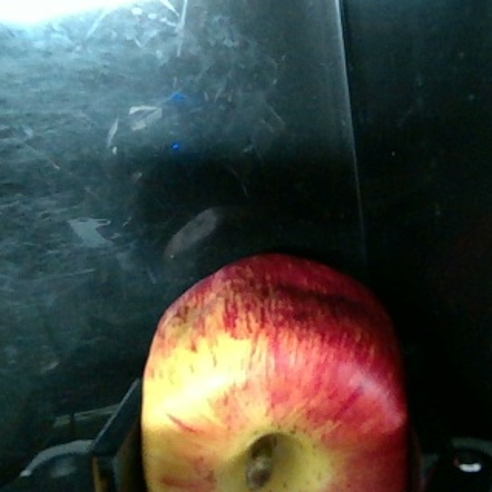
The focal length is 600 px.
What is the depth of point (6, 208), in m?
0.174
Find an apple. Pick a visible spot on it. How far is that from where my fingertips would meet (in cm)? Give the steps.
Where the fingertips would meet: pixel (281, 405), depth ≈ 16.4 cm
Apple: pixel (275, 407), depth ≈ 11.7 cm
Forward = object depth − fingertip depth = 11.7 − 16.4 = -4.7 cm
Right of the fingertips ≈ 0.2 cm
Down from the fingertips ≈ -1.7 cm
Distance = √(forward² + right² + down²) = √((-4.7)² + 0.2² + (-1.7)²) = 5.0 cm
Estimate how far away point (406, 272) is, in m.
0.168
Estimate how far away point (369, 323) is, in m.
0.134
